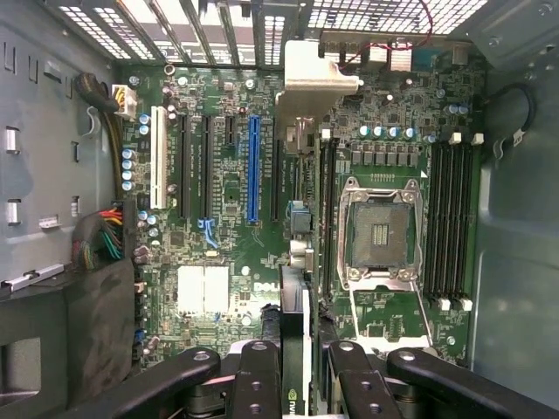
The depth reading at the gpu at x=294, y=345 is 5.0 inches.
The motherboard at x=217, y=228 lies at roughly 12.1 inches from the camera.
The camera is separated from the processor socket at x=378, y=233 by 12.2 inches.
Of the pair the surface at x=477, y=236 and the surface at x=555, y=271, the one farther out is the surface at x=477, y=236.
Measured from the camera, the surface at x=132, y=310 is 11.1 inches away.
